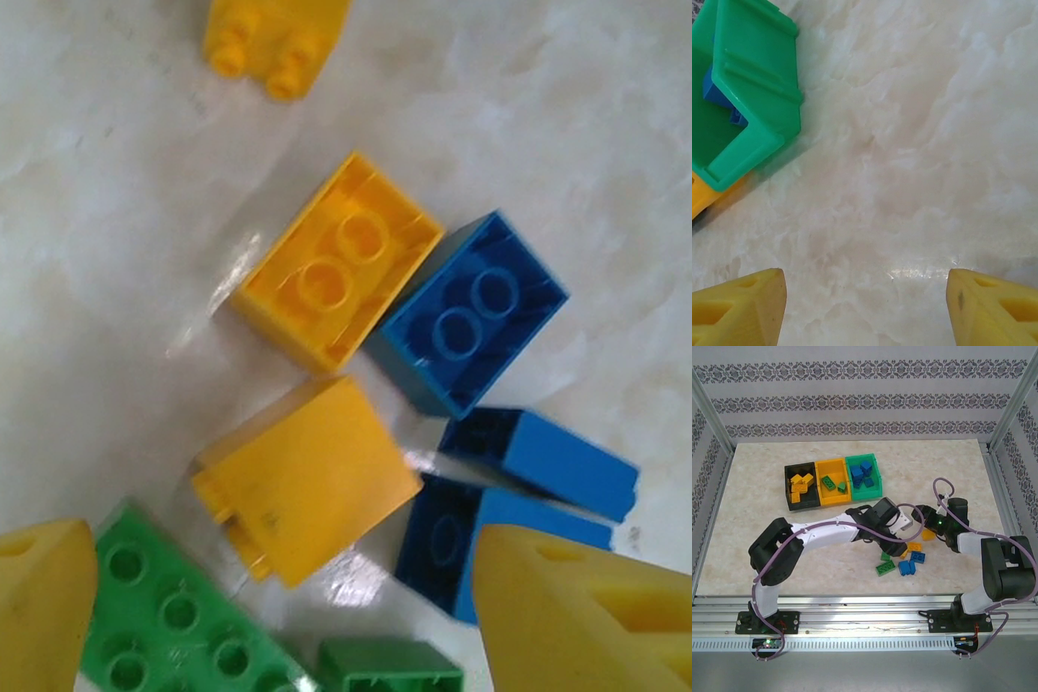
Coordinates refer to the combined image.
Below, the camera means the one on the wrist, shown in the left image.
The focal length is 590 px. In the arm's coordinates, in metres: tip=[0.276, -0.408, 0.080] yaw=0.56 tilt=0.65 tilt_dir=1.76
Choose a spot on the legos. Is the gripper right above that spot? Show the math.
Legos: at (320, 279)
Going straight down, the gripper lands at: (243, 520)
Offset right in the picture ≈ 0.020 m
Offset up in the picture ≈ 0.055 m
Picture right, in the arm's axes = (cos(yaw), sin(yaw)) = (cos(0.56), sin(0.56)) = (0.847, 0.531)
Picture up, in the arm's axes = (-sin(yaw), cos(yaw)) = (-0.531, 0.847)
Move = offset right · picture right + offset up · picture up = 0.020 · (0.847, 0.531) + 0.055 · (-0.531, 0.847) = (-0.012, 0.057) m
New position = tip + move = (0.276, -0.408) + (-0.012, 0.057) = (0.264, -0.351) m
Length of the move = √((-0.012)² + 0.057²) = 0.058 m
Lined up (within 0.02 m)? 0.058 ≥ 0.02, so no
